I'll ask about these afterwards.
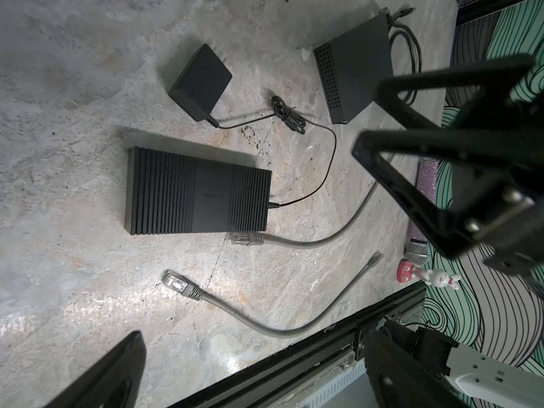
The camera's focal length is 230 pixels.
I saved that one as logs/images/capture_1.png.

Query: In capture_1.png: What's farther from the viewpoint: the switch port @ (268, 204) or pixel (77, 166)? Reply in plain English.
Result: The switch port @ (268, 204) is further away.
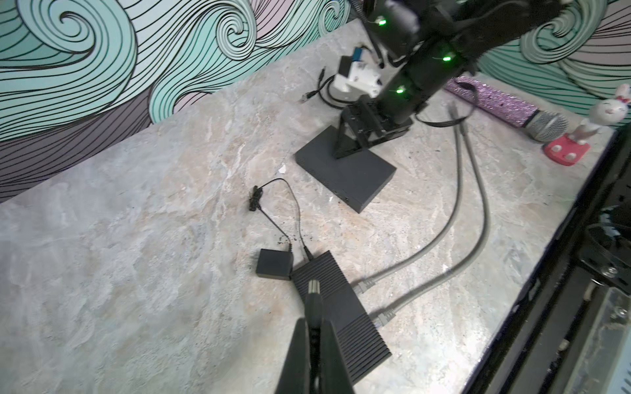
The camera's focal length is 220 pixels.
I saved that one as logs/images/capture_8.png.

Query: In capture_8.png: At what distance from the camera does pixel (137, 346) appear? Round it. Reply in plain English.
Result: Looks like 30 centimetres.
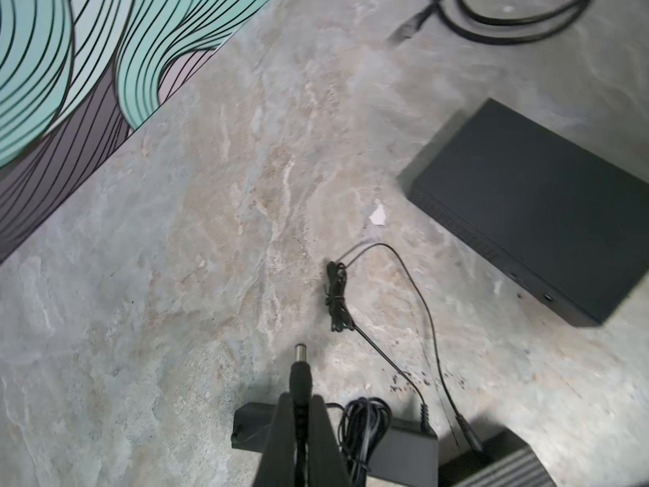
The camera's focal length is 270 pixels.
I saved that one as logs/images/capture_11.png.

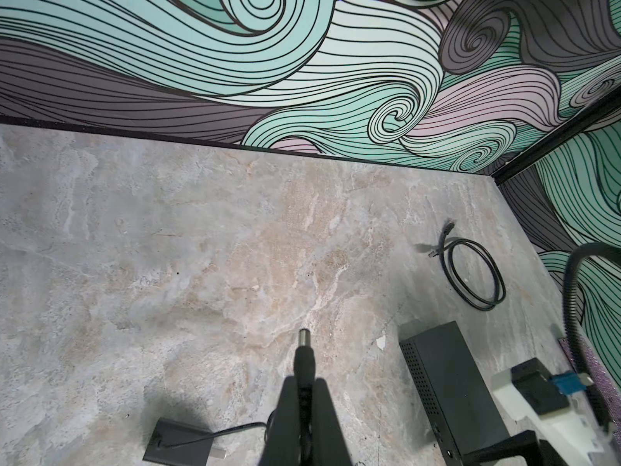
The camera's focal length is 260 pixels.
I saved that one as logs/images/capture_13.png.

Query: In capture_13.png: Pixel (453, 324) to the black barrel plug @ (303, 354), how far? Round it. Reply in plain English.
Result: ~39 centimetres
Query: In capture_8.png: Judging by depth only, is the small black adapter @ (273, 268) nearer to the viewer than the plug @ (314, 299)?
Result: Nope.
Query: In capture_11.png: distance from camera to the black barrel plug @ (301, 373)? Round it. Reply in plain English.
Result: The camera is 10 centimetres from the black barrel plug @ (301, 373).
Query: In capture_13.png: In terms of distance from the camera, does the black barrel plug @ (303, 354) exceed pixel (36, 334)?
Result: Nope.
